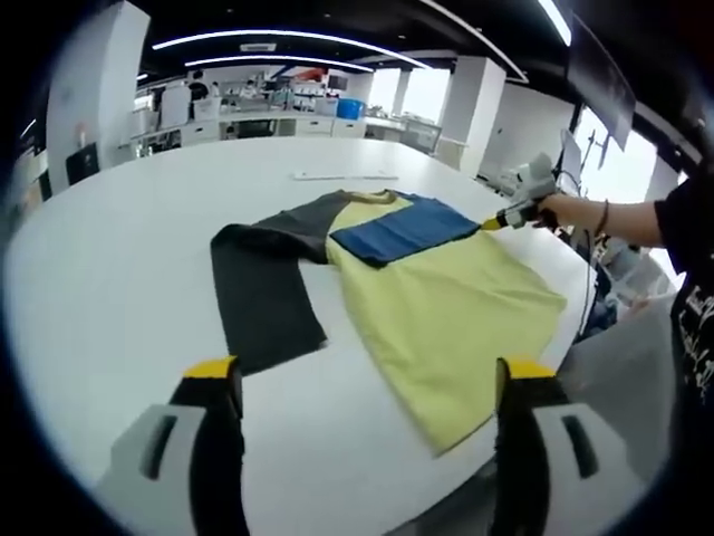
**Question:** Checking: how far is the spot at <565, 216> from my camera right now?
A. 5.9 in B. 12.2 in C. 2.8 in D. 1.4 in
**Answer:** B

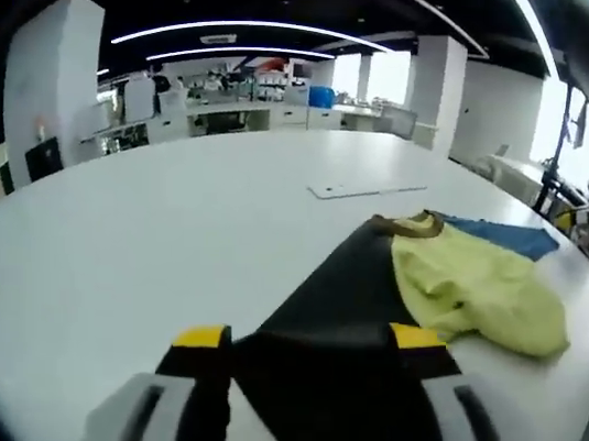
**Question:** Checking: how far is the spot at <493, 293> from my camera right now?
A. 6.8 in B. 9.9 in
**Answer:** A

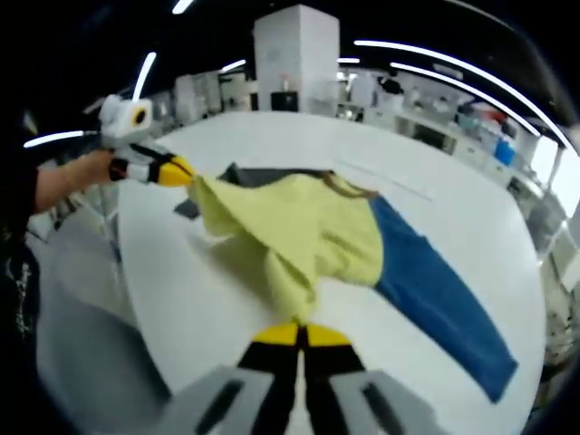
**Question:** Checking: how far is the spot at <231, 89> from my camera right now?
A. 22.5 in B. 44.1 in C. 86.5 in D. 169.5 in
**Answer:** D

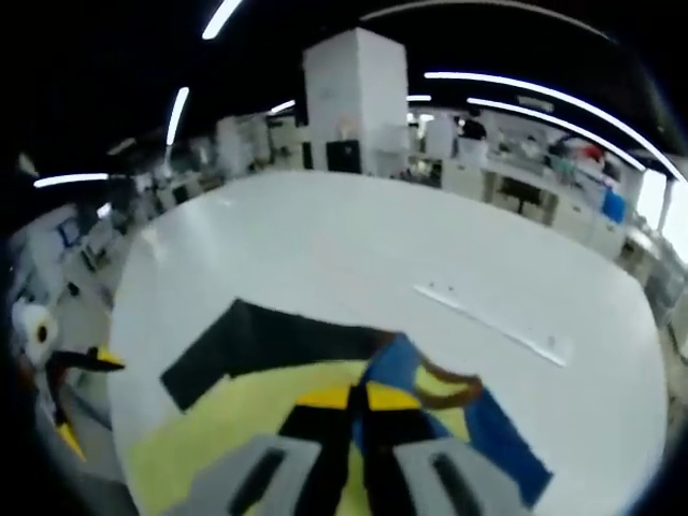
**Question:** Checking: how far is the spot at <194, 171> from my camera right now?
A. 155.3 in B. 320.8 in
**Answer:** A

